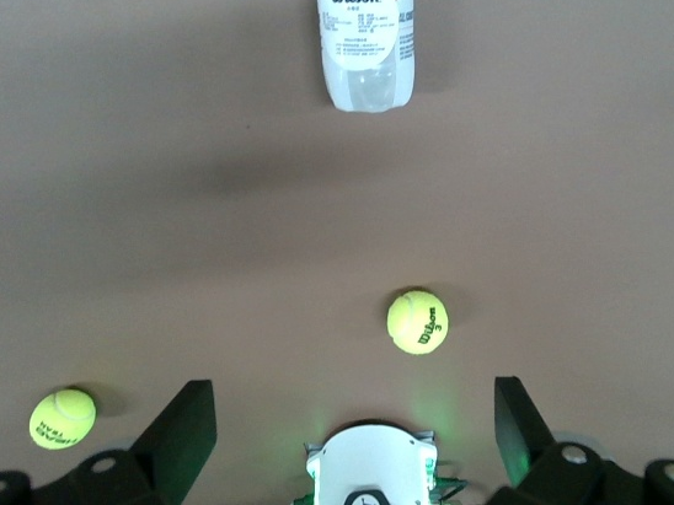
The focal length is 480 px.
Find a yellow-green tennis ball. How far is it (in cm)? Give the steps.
Pixel: (62, 419)
Edge pixels: (43, 400), (81, 438)
Span in the image = sqrt((81 - 43)**2 + (438 - 400)**2) = 54 px
Actual span ~ 6.6 cm
Distance from the camera = focal length * actual span / span in the image = 480 * 6.6 / 54 = 58.7 cm
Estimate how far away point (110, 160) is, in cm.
46.1
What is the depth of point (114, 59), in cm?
41.6
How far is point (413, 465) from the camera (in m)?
0.64
